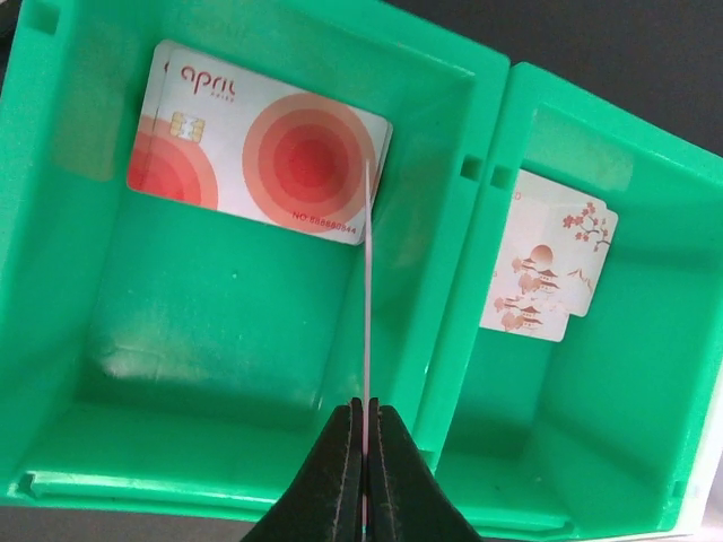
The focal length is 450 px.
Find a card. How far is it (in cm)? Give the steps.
Pixel: (237, 141)
Opposite edges: (143, 113), (380, 173)
Span in the image = √((380 − 143)² + (173 − 113)²) = 244 px
Real span ≈ 8.8 cm
Distance = focal length × real span / span in the image = 450 × 8.8 / 244 = 16.2 cm
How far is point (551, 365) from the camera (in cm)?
23.4
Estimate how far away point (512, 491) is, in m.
0.21
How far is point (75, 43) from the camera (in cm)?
10.8
